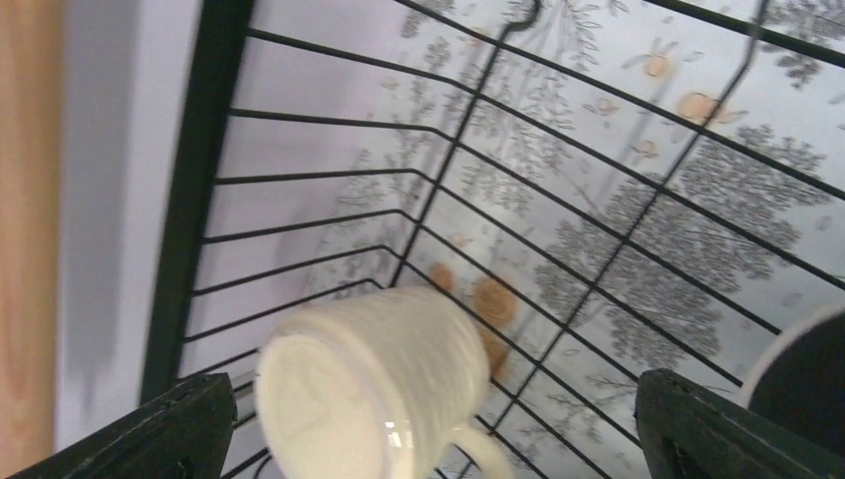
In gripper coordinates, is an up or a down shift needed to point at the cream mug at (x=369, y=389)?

down

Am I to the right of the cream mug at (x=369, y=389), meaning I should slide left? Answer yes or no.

yes

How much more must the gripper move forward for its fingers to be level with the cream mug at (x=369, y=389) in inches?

approximately 2.3 in

